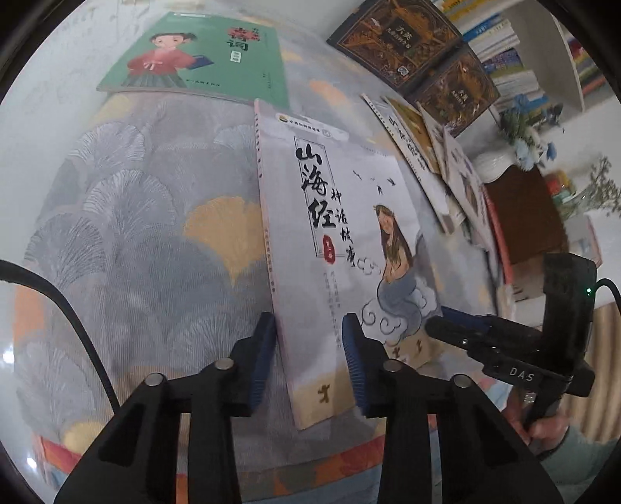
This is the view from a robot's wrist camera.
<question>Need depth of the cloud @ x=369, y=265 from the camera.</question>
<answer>The camera is 6.9 inches from the cloud @ x=369, y=265.</answer>
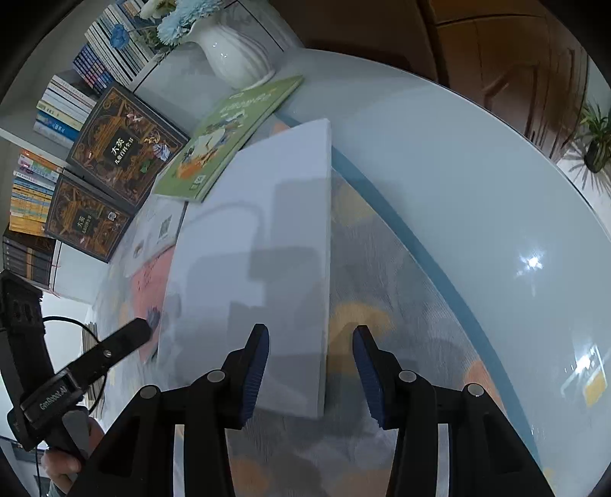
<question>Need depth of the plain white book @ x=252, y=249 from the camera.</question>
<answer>The camera is 6.8 inches from the plain white book @ x=252, y=249.</answer>
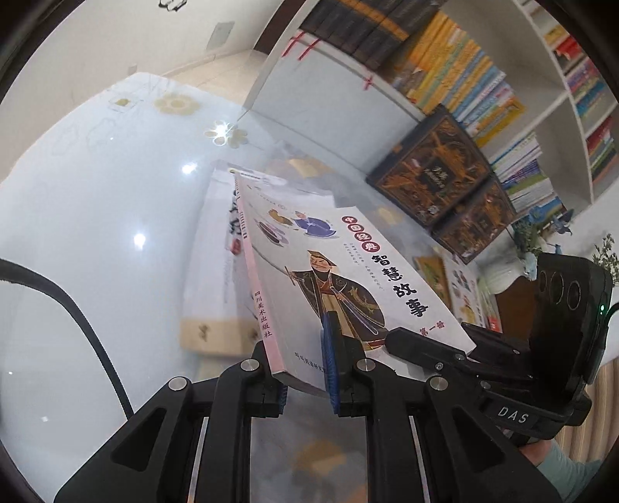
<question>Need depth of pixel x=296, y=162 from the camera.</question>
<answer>The camera is 14.6 inches from pixel x=296, y=162.</answer>
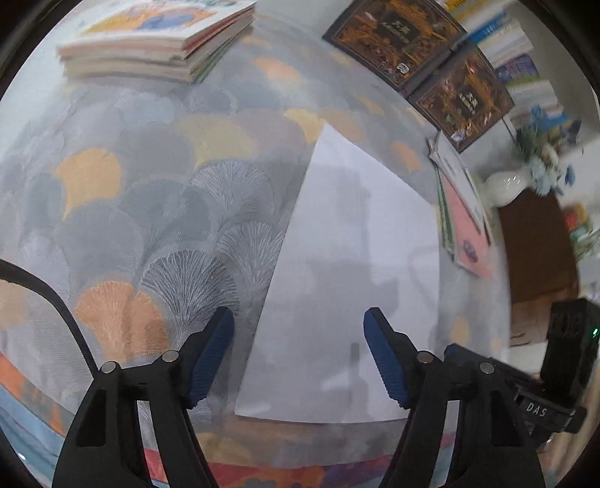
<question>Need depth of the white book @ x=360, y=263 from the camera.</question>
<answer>The camera is 6.6 inches from the white book @ x=360, y=263.</answer>
